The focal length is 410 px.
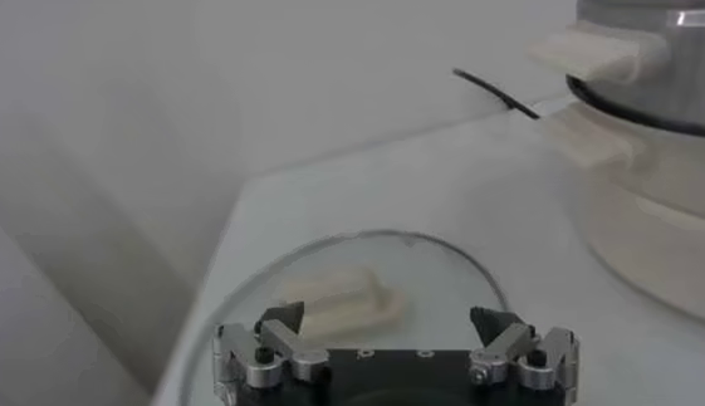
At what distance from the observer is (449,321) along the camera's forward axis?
323mm

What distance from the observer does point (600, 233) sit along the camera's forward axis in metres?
0.33

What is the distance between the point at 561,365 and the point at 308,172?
1.682ft

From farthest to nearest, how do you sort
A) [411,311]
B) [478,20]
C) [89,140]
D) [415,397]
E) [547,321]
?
1. [89,140]
2. [478,20]
3. [411,311]
4. [547,321]
5. [415,397]

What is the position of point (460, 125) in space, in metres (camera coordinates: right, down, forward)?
(0.167, -0.120, 0.636)

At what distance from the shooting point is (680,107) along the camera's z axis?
0.22 metres

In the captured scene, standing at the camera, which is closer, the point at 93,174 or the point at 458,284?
the point at 458,284

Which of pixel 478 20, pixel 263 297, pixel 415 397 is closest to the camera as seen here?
pixel 415 397

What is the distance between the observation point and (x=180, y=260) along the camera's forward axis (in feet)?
2.43

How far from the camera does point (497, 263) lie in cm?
37.1

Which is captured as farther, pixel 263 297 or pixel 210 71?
pixel 210 71

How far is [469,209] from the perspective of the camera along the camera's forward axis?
17.65 inches

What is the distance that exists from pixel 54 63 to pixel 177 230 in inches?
11.53

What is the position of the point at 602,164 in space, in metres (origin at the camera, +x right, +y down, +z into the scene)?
(0.154, -0.024, 0.248)

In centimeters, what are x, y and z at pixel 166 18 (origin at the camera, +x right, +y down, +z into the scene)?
(-24.3, -24.2, 55.2)

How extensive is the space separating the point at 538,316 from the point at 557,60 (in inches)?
7.36

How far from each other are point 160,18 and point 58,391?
0.50 m

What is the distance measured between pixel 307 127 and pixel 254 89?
0.305ft

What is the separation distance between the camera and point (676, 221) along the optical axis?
0.25 metres

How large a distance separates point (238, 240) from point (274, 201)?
0.279 feet

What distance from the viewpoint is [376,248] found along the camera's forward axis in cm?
42.2

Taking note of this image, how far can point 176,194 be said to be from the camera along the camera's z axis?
0.68 meters
